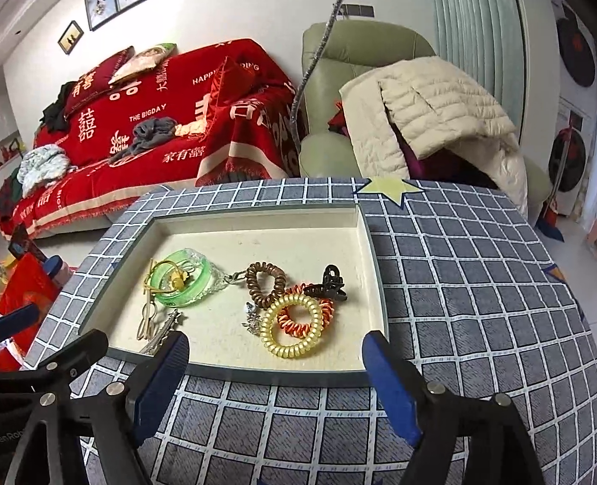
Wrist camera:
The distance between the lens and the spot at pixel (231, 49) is 1.201m.
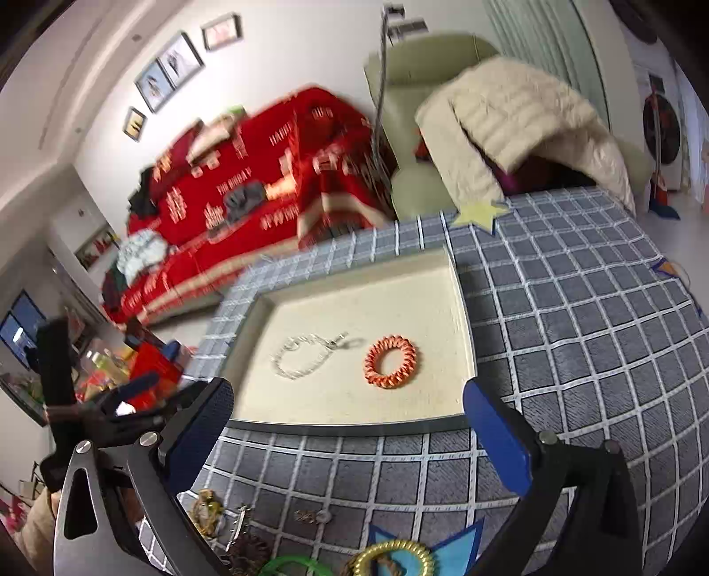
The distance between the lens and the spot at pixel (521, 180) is 0.483m.
